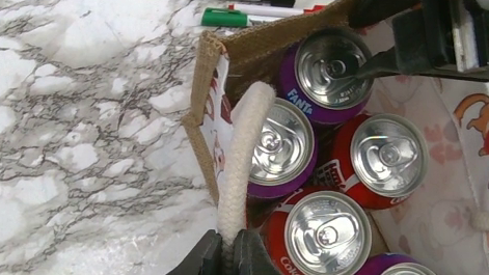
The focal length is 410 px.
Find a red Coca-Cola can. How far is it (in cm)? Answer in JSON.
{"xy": [374, 160], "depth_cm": 25.3}
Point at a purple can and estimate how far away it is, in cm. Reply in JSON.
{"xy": [319, 80], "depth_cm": 25.5}
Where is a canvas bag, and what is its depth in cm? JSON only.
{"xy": [461, 224], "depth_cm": 26.0}
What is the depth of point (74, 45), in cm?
35.0
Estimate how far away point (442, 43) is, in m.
0.14
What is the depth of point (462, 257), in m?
0.26
